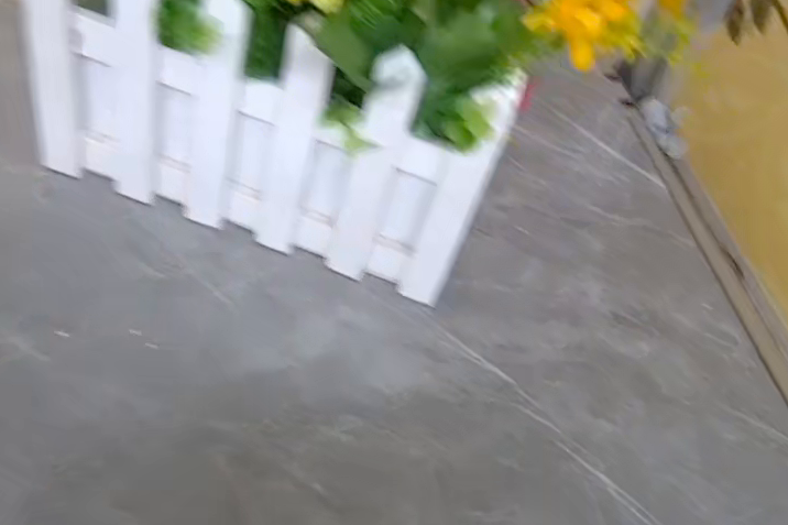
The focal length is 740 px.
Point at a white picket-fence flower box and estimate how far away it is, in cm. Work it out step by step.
Pixel: (154, 117)
Opposite edges: (23, 25), (482, 194)
Apparent span = √((482 - 23)² + (194 - 25)²) = 489 px
Real span ≈ 20.7 cm
Distance = focal length × real span / apparent span = 740 × 20.7 / 489 = 31.3 cm
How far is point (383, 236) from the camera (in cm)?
35.5
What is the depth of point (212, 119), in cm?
32.4
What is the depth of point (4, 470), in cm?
26.7
